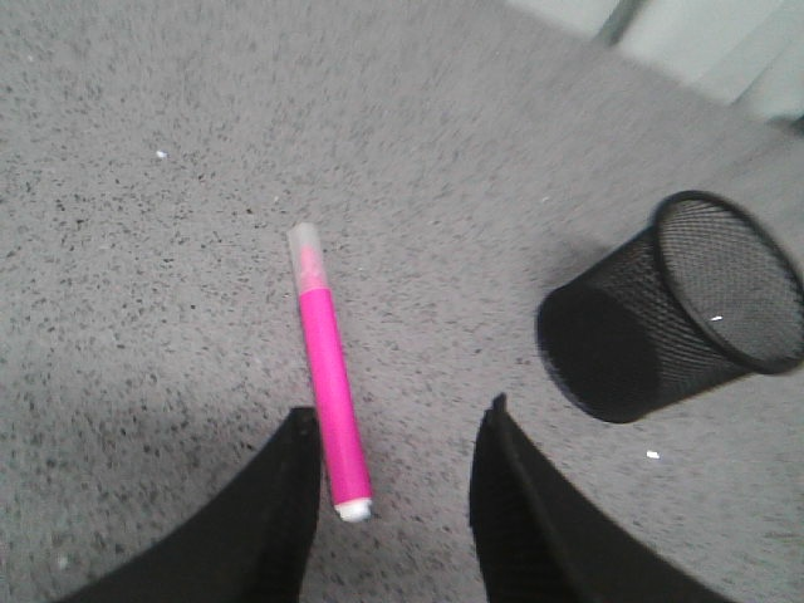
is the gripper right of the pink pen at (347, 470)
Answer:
yes
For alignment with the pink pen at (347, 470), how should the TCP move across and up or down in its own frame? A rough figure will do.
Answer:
It's 2 centimetres left and 9 centimetres down.
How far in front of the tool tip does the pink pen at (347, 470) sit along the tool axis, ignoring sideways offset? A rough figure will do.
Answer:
11 centimetres from the fingertips.
